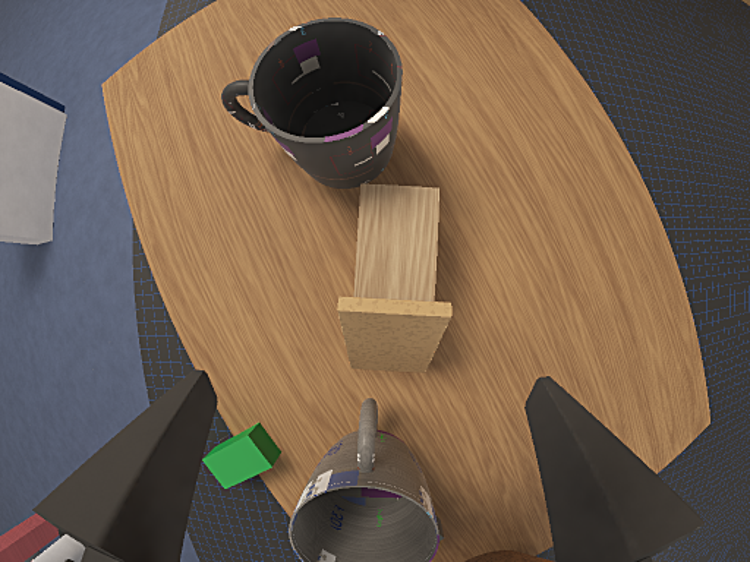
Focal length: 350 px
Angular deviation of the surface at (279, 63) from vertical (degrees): 0
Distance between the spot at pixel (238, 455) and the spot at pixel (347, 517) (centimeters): 10
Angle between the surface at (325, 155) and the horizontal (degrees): 90
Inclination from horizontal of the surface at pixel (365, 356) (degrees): 59
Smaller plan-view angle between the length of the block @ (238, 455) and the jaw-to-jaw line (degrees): 34
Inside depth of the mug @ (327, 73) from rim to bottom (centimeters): 10
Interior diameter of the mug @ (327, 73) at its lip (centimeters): 8
